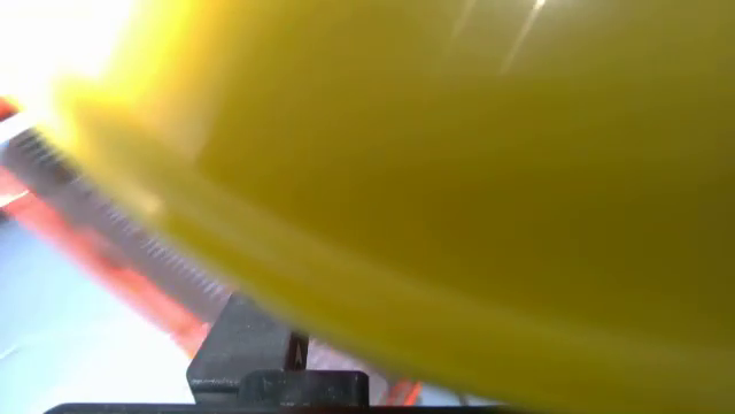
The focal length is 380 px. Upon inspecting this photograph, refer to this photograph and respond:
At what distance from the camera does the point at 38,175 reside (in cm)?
44.2
